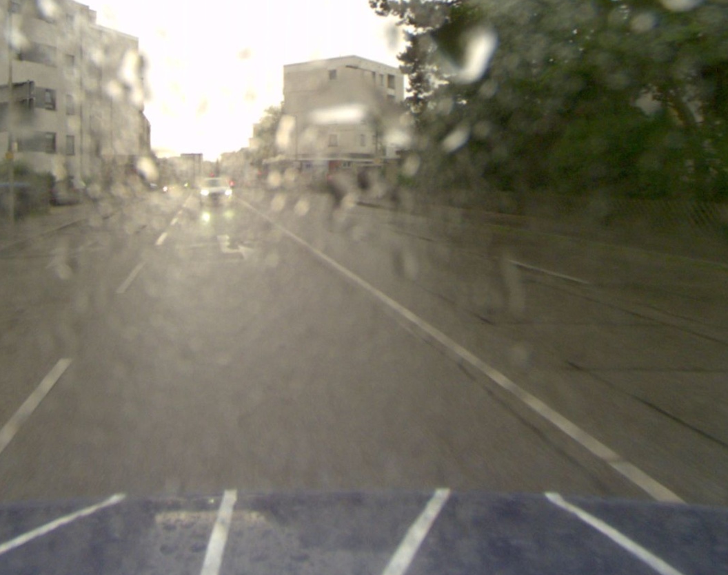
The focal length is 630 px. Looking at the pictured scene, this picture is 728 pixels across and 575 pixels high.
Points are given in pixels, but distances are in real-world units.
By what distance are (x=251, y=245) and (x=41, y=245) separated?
5.44m

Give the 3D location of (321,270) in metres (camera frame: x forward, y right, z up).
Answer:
(10.46, -0.76, 0.28)

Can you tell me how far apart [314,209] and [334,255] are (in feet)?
53.1

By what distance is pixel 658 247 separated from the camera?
49.8 feet

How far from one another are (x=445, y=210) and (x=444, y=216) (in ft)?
11.5

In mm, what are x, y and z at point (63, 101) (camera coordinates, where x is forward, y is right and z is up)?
(37045, -19765, 11917)

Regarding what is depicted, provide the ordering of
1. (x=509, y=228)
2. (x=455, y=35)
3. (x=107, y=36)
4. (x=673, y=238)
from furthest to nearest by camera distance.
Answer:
(x=107, y=36), (x=455, y=35), (x=509, y=228), (x=673, y=238)

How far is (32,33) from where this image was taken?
33.9 metres

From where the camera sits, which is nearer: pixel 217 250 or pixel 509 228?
pixel 217 250

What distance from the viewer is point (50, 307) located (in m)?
7.83

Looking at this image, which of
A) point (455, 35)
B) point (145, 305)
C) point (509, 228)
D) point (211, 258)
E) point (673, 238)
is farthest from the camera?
point (455, 35)

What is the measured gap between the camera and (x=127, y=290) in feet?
29.2

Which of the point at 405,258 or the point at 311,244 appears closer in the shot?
the point at 405,258

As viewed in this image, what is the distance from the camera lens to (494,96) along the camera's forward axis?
76.3ft

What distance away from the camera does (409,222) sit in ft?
73.1

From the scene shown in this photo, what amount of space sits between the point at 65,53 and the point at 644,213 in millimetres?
35368

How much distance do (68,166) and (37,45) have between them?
8084 mm

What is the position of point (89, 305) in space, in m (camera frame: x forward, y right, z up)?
(7.93, -3.64, -0.28)

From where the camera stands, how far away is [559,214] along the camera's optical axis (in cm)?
2089

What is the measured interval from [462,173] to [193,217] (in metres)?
11.9

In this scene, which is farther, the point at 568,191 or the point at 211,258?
the point at 568,191

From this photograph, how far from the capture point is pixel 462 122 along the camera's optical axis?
2604 centimetres

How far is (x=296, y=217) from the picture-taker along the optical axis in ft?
74.4
